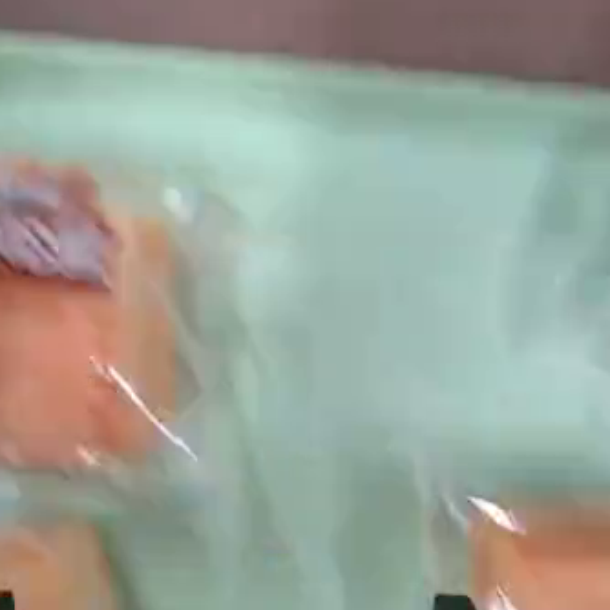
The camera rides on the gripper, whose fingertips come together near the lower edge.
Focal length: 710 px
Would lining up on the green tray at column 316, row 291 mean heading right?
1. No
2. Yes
2
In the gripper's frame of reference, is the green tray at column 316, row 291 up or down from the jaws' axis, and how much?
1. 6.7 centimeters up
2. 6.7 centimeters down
1
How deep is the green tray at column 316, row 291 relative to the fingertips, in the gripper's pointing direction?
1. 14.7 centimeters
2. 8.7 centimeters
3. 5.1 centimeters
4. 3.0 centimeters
2
